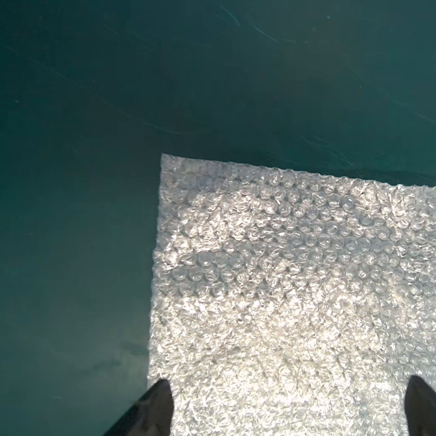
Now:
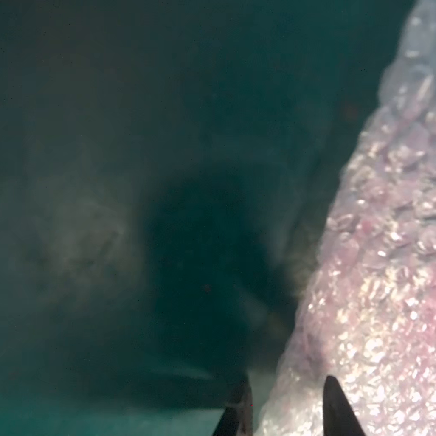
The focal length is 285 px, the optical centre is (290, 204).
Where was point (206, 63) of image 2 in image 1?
[92, 329]
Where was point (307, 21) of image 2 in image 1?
[120, 308]
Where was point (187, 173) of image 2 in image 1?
[92, 363]
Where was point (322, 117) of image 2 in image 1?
[135, 332]
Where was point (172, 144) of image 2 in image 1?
[86, 355]
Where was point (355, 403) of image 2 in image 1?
out of view
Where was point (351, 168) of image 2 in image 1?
[152, 345]
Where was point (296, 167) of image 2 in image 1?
[131, 351]
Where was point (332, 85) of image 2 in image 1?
[135, 322]
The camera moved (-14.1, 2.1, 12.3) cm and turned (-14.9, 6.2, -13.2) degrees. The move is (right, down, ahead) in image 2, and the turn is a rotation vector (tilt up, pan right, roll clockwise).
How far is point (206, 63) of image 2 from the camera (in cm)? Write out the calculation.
In image 1: (92, 329)
Lens distortion: small, but non-square pixels can throw off triangulation
Depth by eye ≈ 5.6 cm
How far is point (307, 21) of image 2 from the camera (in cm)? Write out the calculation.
In image 1: (120, 308)
Lens distortion: small, but non-square pixels can throw off triangulation
Depth by eye ≈ 5.7 cm
